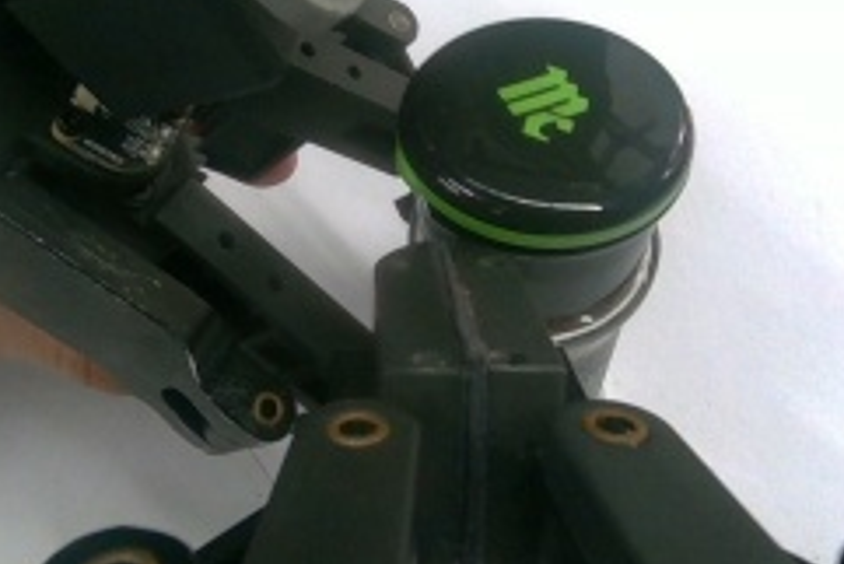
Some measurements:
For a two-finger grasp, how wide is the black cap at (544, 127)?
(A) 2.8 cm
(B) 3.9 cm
B
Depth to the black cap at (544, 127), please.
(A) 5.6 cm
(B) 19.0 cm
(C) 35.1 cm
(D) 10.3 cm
D
